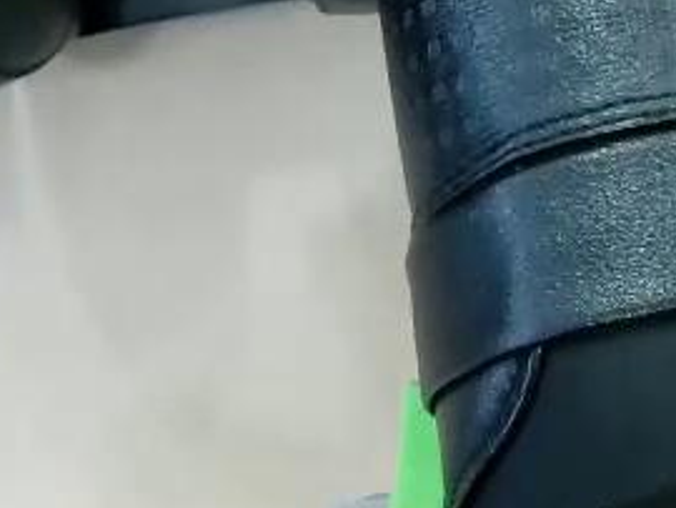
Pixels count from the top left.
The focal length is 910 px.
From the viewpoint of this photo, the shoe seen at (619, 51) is 0.10 metres away.
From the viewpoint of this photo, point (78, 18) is 0.30 metres away.
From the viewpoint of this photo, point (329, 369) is 0.40 metres away.
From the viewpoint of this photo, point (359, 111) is 0.38 metres away.
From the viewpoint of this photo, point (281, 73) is 0.38 metres away.
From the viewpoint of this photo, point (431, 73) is 0.11 metres away.
